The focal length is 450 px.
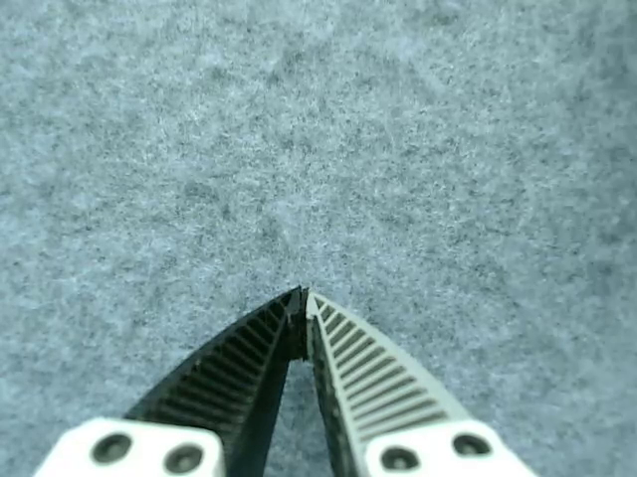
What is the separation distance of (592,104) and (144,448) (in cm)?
15.3

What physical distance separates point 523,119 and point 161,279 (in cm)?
12.1

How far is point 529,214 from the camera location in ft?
0.455

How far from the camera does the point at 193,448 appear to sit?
0.067m

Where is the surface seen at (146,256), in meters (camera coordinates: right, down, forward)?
(-0.051, 0.006, 0.133)

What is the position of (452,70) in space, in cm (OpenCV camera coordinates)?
(4.1, -5.2, 14.0)

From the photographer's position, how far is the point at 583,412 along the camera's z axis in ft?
0.445

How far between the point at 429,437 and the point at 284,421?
73 millimetres

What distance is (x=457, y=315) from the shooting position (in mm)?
136

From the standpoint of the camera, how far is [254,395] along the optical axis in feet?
0.286

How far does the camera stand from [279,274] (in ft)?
0.441

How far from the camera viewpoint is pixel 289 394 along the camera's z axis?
13.4cm

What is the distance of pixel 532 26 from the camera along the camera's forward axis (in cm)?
14.2

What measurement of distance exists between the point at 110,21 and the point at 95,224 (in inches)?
2.44

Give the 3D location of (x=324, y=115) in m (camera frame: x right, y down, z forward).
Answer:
(0.002, -0.038, 0.138)

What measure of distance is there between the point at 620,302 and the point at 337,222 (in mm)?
90

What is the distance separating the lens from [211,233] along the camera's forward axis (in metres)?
0.134

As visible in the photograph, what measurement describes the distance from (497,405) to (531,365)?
0.053 feet
